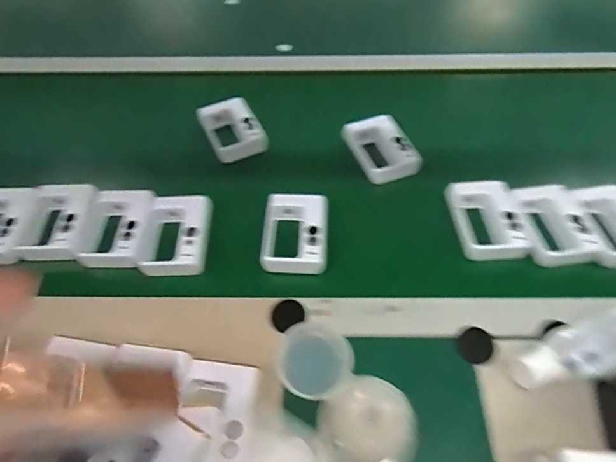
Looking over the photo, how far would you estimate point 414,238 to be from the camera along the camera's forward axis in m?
0.581

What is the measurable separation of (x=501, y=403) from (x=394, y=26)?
46.32 inches

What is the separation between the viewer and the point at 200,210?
0.502 metres

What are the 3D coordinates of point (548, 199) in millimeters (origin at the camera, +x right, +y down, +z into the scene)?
(282, -37, 497)

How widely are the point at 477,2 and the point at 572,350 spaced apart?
1.213m

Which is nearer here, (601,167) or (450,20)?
(601,167)

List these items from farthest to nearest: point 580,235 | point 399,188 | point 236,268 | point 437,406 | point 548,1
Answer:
point 548,1 > point 236,268 > point 399,188 > point 580,235 > point 437,406

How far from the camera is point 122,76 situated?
2.324 feet

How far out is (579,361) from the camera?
1.270 feet

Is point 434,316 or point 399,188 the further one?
point 399,188

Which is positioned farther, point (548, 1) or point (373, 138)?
point (548, 1)

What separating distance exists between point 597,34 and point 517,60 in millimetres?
855

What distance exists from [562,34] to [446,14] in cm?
37.8

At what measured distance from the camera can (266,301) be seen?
0.444m

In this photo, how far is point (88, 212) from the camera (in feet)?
1.670

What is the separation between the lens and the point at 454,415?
374 mm

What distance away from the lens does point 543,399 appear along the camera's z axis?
376 mm

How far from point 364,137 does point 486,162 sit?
0.175 m

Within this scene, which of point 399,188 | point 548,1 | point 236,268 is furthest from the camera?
point 548,1

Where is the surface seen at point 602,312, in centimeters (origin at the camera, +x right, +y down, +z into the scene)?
(29.1, 8.1, 41.9)

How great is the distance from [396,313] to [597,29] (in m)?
1.357

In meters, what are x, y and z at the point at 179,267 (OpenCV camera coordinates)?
(-0.141, 0.040, 0.464)

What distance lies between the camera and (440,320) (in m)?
0.427
